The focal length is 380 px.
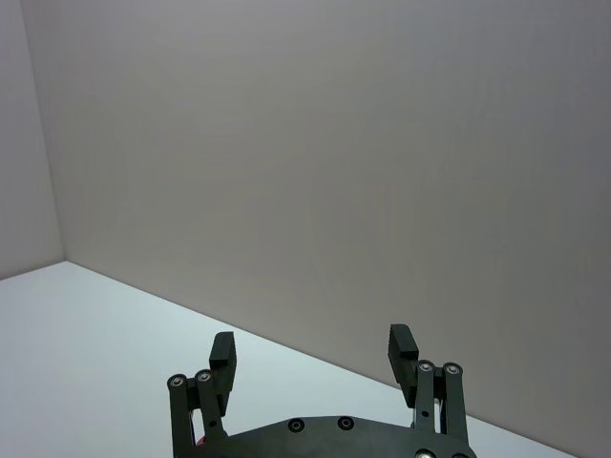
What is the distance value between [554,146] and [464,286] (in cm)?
16.1

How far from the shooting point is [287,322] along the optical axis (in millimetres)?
549

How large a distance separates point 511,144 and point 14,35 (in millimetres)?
775

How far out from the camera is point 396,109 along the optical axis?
38.5 cm

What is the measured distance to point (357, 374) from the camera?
0.51m

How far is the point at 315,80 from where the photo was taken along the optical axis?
1.378ft

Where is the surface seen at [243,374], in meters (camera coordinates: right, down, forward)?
(-0.080, 0.195, 0.504)

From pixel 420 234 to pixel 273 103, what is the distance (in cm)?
23.2

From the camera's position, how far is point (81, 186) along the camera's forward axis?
2.293 feet

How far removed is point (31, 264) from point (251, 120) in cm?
58.3

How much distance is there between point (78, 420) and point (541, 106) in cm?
56.1

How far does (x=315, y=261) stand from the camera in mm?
493

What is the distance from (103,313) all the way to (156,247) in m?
0.13

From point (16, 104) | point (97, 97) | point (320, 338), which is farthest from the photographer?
point (16, 104)

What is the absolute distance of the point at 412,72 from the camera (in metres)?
0.37

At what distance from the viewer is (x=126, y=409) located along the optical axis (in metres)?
0.43

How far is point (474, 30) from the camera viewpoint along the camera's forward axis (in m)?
0.33

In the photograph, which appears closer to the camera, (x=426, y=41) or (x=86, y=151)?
(x=426, y=41)

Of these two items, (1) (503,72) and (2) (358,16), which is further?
(2) (358,16)

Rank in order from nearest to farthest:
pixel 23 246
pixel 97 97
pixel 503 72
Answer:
pixel 503 72
pixel 97 97
pixel 23 246

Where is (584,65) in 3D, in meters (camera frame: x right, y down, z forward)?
(0.225, -0.132, 0.299)

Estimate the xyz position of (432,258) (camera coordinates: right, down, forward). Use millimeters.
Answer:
(141, 31, 410)

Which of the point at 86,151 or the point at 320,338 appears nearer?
the point at 320,338
